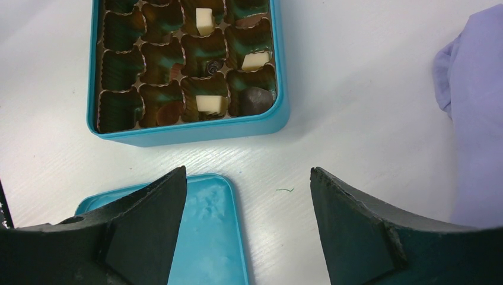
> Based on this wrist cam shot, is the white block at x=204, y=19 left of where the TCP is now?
yes
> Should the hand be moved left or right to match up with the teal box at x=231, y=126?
It's left for the teal box at x=231, y=126.
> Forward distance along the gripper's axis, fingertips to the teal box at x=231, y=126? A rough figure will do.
7 cm.
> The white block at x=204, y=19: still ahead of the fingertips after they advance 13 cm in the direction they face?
yes
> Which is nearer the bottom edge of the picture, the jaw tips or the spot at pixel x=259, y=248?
The spot at pixel x=259, y=248 is nearer the bottom of the picture than the jaw tips.
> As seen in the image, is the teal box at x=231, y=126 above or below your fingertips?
The teal box at x=231, y=126 appears above the fingertips in the image.
